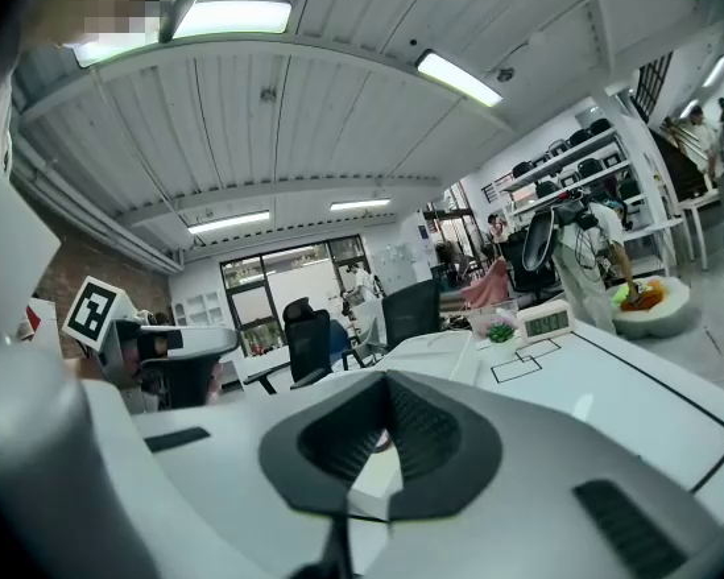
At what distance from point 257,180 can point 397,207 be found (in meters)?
3.096

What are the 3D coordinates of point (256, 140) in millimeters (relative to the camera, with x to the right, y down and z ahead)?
(-1175, -1550, 1690)

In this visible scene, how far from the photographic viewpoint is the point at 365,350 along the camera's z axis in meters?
1.542

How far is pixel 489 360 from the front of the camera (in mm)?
410

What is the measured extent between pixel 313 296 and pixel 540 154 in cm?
491.5

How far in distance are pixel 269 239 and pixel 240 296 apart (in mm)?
1403

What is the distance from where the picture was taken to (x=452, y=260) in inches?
179.04

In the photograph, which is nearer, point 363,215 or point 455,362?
point 455,362

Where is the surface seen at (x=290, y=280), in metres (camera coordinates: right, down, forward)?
(-1.595, -0.192, 4.384)

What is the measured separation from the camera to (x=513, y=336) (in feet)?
1.228

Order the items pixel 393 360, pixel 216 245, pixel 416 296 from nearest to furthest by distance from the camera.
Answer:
pixel 393 360 → pixel 416 296 → pixel 216 245

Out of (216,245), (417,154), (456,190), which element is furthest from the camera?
(456,190)

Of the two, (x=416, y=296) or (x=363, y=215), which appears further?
(x=363, y=215)

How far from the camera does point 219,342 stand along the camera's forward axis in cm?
16.6

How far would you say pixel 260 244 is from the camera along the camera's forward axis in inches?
165.62

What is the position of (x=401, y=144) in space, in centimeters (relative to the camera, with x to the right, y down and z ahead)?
(52.7, -207.2, 237.7)

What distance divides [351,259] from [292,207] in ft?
5.800

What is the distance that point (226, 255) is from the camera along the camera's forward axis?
3.934 metres

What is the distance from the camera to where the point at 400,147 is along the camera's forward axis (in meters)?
2.431

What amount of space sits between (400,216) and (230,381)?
511.0 cm

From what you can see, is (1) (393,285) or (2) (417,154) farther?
(1) (393,285)

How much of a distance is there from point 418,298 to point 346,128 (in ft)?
6.866

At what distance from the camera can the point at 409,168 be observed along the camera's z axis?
10.033ft
